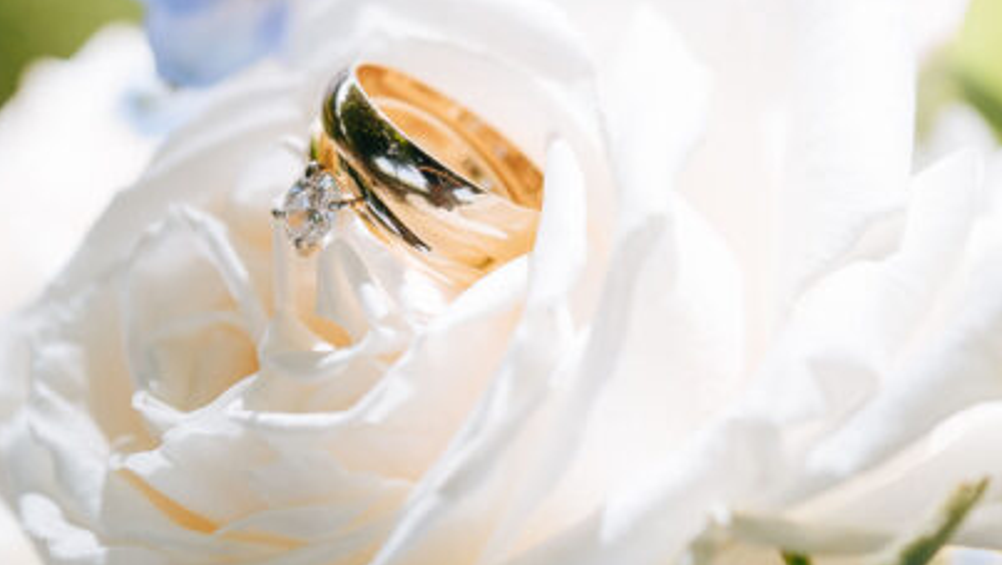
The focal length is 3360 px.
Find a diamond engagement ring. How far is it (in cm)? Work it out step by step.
Location: (413, 175)
Opposite edges: (312, 140), (535, 222)
Size in the image = sqrt((535 - 312)^2 + (222 - 140)^2) = 238 px
Actual size ≈ 2.0 cm
Depth = focal length * actual size / size in the image = 3360 * 2.0 / 238 = 28.2 cm
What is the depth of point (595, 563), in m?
0.255
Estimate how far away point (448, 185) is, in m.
0.284
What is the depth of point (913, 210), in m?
0.265
